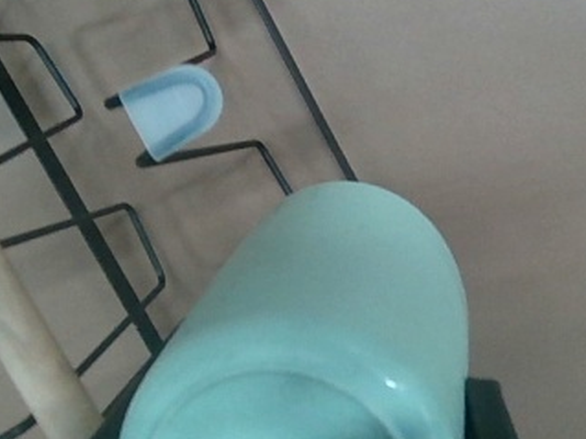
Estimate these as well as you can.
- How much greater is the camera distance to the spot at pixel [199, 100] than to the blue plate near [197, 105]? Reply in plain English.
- There isn't a blue plate in this view.
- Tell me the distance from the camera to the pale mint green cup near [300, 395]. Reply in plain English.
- In camera coordinates, the pale mint green cup near [300, 395] has a depth of 115 millimetres.
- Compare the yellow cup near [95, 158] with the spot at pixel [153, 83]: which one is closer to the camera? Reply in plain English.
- I don't see the yellow cup anywhere in the frame.
